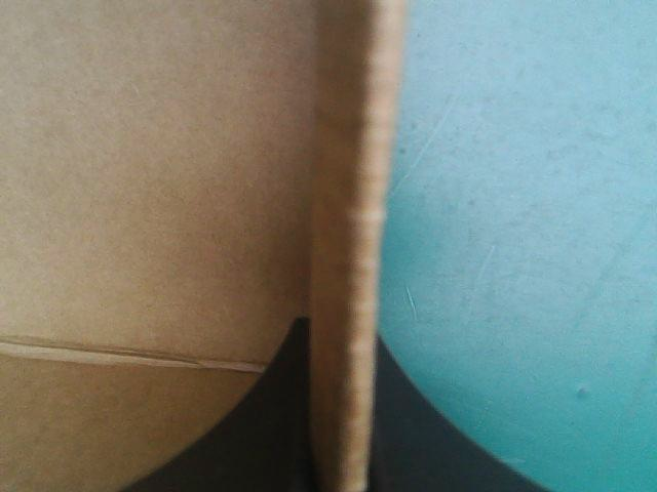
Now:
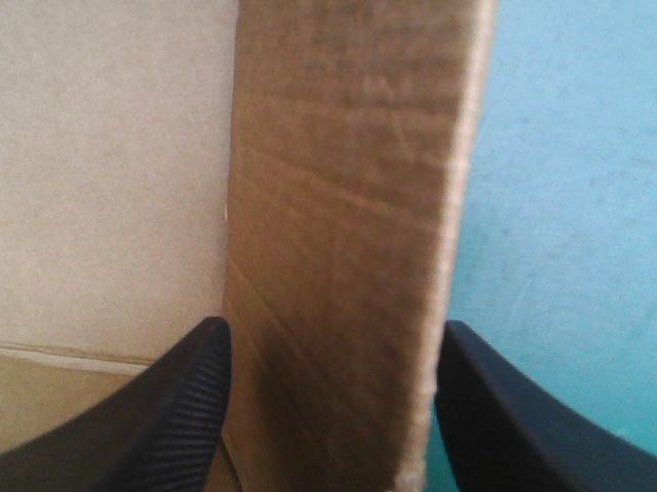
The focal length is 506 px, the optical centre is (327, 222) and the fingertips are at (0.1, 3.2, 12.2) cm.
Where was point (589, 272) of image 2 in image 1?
[548, 238]
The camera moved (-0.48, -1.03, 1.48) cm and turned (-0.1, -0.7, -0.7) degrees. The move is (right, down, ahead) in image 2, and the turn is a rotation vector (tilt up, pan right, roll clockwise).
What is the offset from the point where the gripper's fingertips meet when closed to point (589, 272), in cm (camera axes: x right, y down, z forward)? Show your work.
Match in image 1: (548, 238)
Lens distortion: small
Corrected for the turn = (548, 238) rotated by (0.1, 0.7, 0.7) degrees = (555, 240)
Shift in x = 555 - 589 = -34 px
Pixels from centre = 555 - 327 = 228 px
Depth = (focal length · move right - pixels from centre · move ahead) / shift = (506 · (-0.48) - 228 · 1.48) / (-34) = (-242.88 - 337.44) / (-34) = -580.32 / (-34) = 17.1 cm
Right of the camera = (x - centre x) · depth / focal length = (589 - 327) · 17.1 / 506 = 8.9 cm
Down from the camera = (y - centre y) · depth / focal length = (272 - 222) · 17.1 / 506 = 1.7 cm
From the fingertips = (right, down, depth) - fingertips = (8.9, 1.7, 17.1) - (0.1, 3.2, 12.2) = (8.8, -1.5, 4.9) cm
Would closing now pinch that exact spot? no
